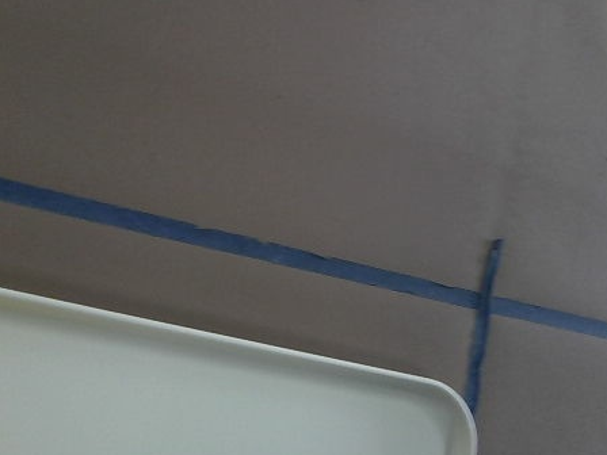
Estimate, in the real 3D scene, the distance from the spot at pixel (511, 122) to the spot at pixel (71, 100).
roughly 24.8 centimeters
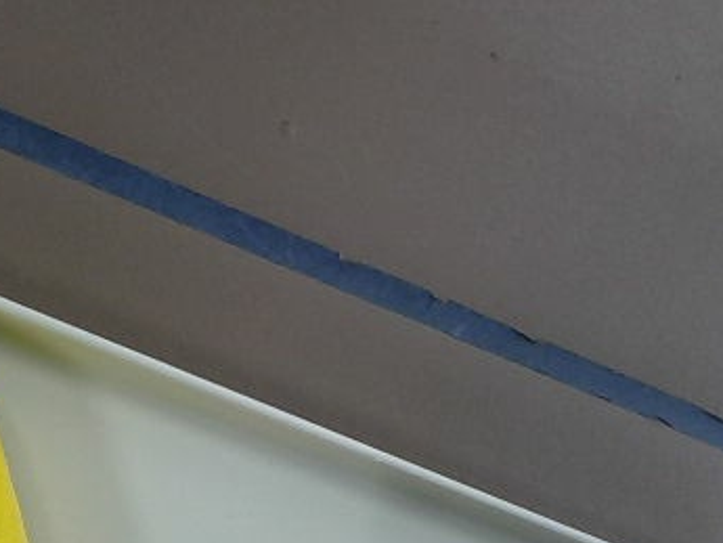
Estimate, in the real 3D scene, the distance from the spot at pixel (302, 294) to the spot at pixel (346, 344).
roughly 1.9 centimeters
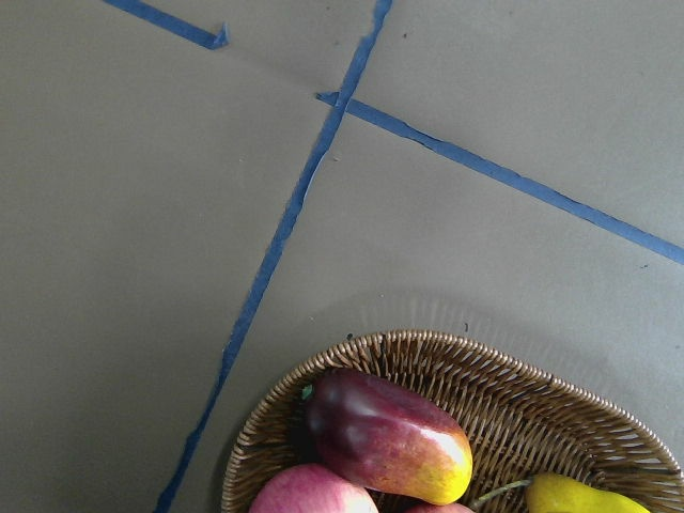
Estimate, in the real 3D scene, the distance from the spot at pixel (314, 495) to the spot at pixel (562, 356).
roughly 19.8 centimeters
